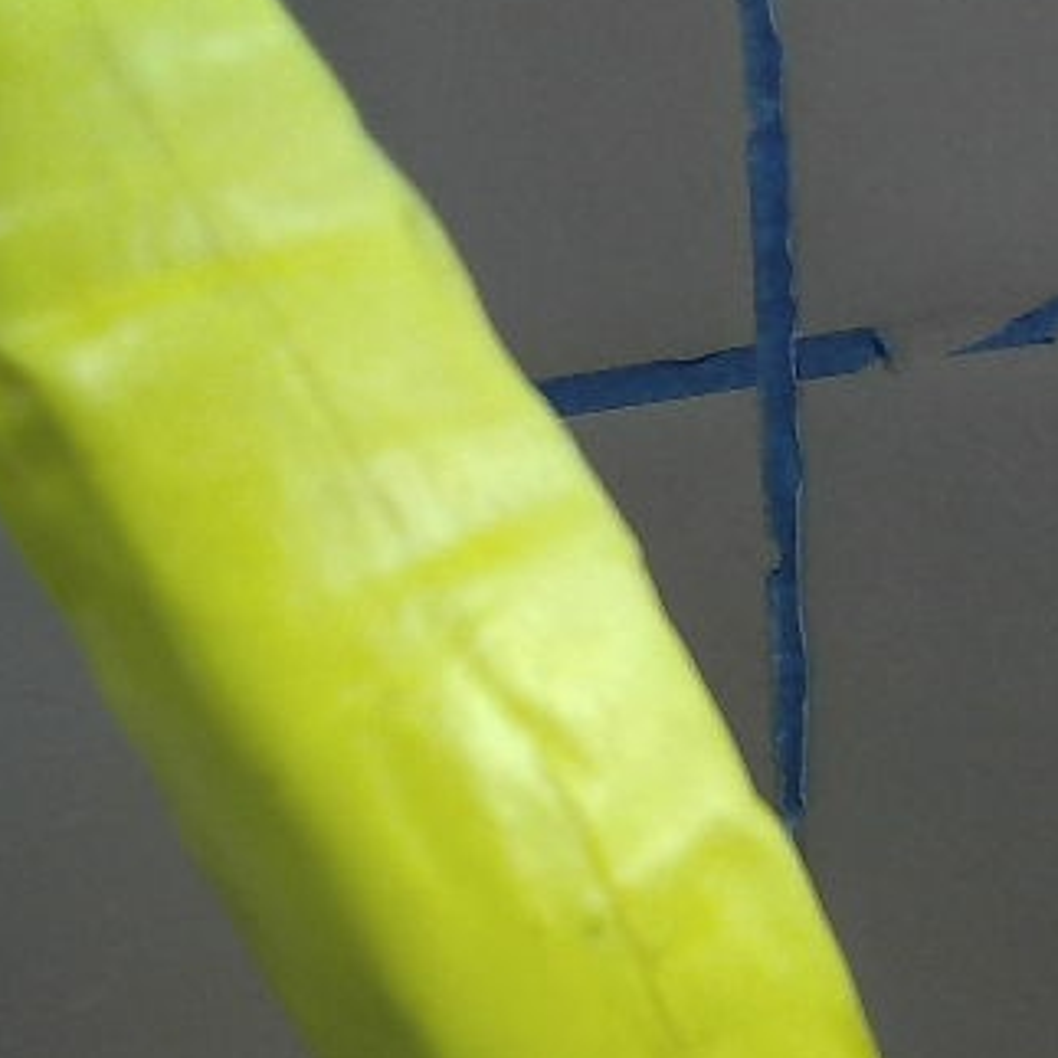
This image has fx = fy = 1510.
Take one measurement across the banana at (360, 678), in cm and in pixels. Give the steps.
Physical span ≈ 4.2 cm
Endpoints: (166, 786), (628, 532)
Span in pixels = sqrt((628 - 166)^2 + (786 - 532)^2) = 527 px
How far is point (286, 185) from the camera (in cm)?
11.5
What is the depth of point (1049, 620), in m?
0.321
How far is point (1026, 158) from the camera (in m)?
0.333
